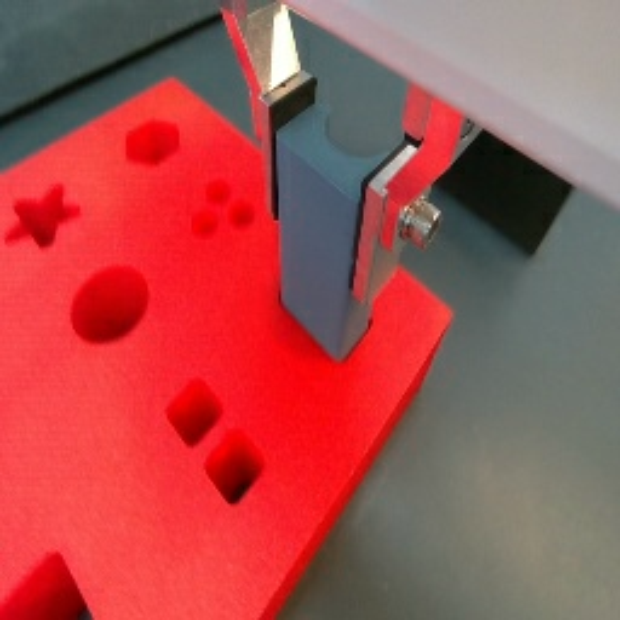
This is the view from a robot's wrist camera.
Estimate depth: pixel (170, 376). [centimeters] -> 16.2 cm
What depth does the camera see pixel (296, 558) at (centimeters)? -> 13.3 cm
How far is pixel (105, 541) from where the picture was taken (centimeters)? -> 13.2 cm
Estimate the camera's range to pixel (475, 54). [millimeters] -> 68 mm
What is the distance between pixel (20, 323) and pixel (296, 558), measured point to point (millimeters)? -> 144 mm
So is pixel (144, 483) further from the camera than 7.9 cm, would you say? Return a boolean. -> True
